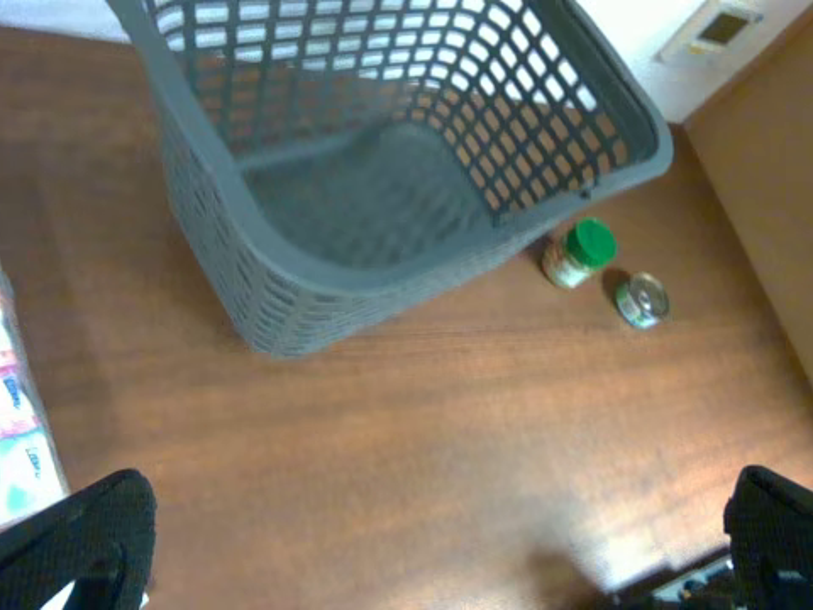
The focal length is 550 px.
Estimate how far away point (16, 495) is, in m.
0.377
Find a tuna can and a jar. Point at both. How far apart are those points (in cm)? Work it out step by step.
Tuna can: at (642, 304), depth ≈ 79.6 cm
Jar: at (580, 253), depth ≈ 71.9 cm
Offset in the image plane ≈ 12.6 cm
Depth offset = 79.6 - 71.9 = 7.7 cm
Total distance = sqrt(offset in the image plane^2 + depth offset^2) = sqrt(12.6^2 + 7.7^2) = 14.8 cm
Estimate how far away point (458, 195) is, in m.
0.724
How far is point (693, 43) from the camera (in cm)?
90.0
